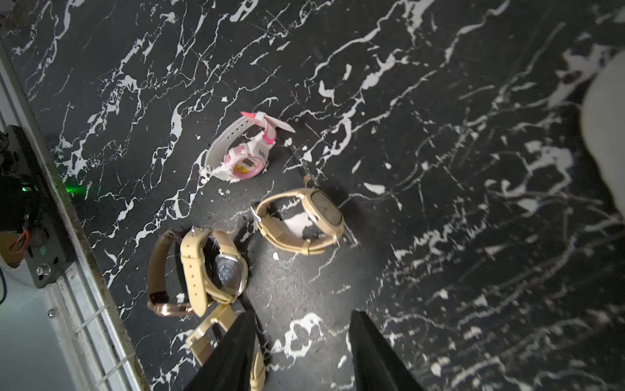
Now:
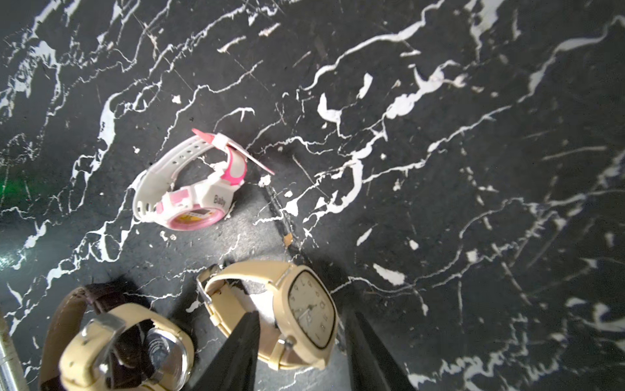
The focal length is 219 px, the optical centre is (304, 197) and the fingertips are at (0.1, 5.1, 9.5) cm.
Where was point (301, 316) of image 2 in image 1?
[321, 209]
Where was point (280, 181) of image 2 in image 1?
[298, 140]
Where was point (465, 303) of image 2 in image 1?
[424, 196]
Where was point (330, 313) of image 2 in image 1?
[338, 214]
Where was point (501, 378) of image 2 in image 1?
[452, 240]
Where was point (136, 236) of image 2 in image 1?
[201, 196]
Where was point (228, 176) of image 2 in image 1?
[266, 137]
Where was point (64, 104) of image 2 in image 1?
[144, 115]
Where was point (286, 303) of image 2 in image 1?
[311, 201]
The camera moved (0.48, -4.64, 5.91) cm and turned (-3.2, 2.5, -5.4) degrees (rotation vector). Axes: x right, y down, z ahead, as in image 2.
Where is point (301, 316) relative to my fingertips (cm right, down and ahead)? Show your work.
Match in image 1: (321, 209)
Lens distortion: small
Without the rotation = (321, 209) rotated by (3.2, -2.5, 5.4) degrees = (311, 198)
Disparity in y = 198 - 316 = -118 px
Pixels from centre = 198 - 197 = 1 px
Depth = (focal length * move down - pixels from centre * move ahead) / disparity = (219 * (-4.64) - 1 * 5.91) / (-118) = (-1016.16 - 5.91) / (-118) = -1022.07 / (-118) = 8.7 cm
Right of the camera: about -0.1 cm
Down from the camera: about 4.4 cm
From the fingertips = (right, down, depth) - fingertips = (-0.1, 4.4, 8.7) - (0.1, 5.1, 9.5) = (-0.2, -0.7, -0.8) cm
Between the fingers? yes
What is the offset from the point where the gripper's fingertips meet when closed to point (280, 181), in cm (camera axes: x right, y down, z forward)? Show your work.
Match in image 1: (298, 140)
Lens distortion: small, but non-square pixels can throw off triangulation
Depth: about 12.0 cm
Right of the camera = (x - centre x) * depth / focal length = (280 - 304) * 12.0 / 219 = -1.3 cm
Down from the camera = (y - centre y) * depth / focal length = (181 - 197) * 12.0 / 219 = -0.9 cm
From the fingertips = (right, down, depth) - fingertips = (-1.3, -0.9, 12.0) - (0.1, 5.1, 9.5) = (-1.4, -6.0, 2.5) cm
Between the fingers? no
